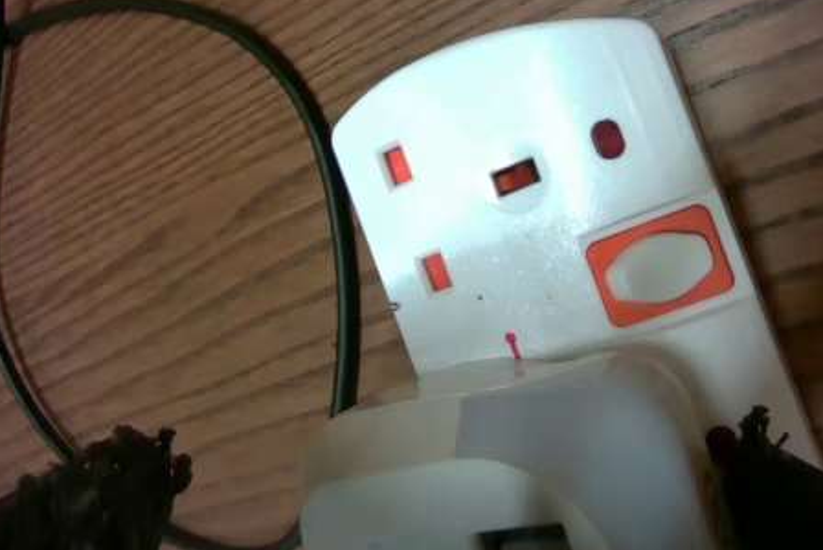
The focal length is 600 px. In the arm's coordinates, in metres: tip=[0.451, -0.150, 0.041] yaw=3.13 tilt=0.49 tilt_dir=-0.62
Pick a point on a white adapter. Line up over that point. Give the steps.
White adapter: pixel (542, 212)
Going straight down, the gripper lands at: (449, 464)
Error right in the image ≈ 0.009 m
Error up in the image ≈ 0.039 m
Image right, in the arm's axes = (cos(yaw), sin(yaw)) = (cos(3.13), sin(3.13)) = (-1.000, 0.012)
Image up, in the arm's axes = (-sin(yaw), cos(yaw)) = (-0.012, -1.000)
Move = error right * image right + error up * image up = 0.009 * (-1.000, 0.012) + 0.039 * (-0.012, -1.000) = (-0.009, -0.039) m
New position = tip + move = (0.451, -0.150) + (-0.009, -0.039) = (0.442, -0.189) m
Length of the move = sqrt((-0.009)^2 + (-0.039)^2) = 0.040 m
Lined up already (within 0.02 m)? 0.040 >= 0.02, so no
